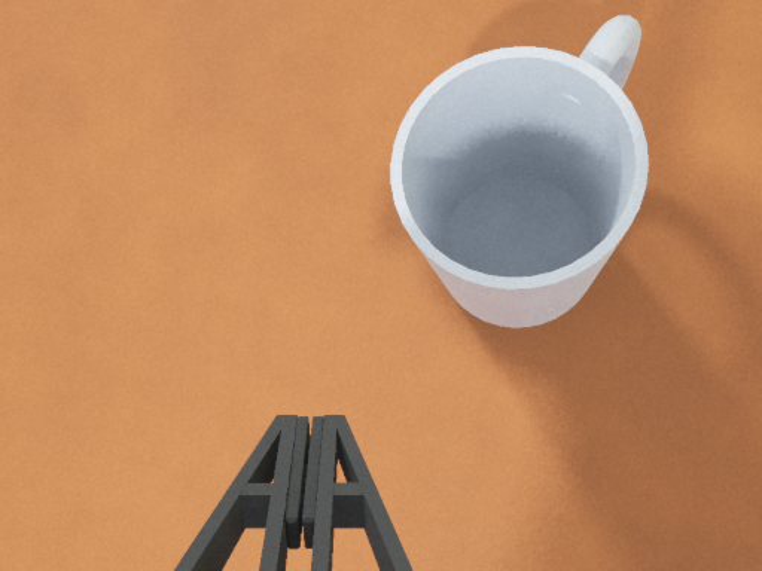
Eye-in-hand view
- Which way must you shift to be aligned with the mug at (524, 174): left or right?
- right
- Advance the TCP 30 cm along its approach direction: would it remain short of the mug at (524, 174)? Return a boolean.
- false
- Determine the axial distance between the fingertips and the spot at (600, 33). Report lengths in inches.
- roughly 4.5 in
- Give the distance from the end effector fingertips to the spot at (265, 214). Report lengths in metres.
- roughly 0.197 m
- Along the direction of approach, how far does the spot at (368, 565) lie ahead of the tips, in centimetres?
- roughly 7.7 cm
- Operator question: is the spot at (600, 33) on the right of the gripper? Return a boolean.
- true
